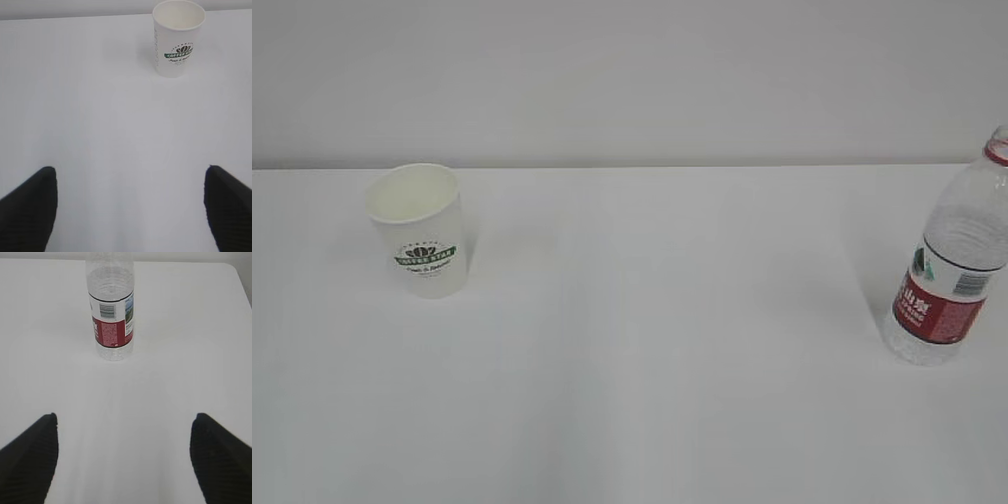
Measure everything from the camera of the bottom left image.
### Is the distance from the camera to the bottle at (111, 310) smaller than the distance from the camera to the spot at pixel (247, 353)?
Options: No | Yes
Yes

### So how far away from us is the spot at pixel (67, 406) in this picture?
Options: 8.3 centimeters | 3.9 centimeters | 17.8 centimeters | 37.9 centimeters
37.9 centimeters

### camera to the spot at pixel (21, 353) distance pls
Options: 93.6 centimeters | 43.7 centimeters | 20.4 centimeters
43.7 centimeters

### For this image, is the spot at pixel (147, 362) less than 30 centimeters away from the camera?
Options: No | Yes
No

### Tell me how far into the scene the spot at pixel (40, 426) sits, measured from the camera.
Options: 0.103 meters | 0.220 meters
0.103 meters

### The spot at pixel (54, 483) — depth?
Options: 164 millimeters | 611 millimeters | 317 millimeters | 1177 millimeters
317 millimeters

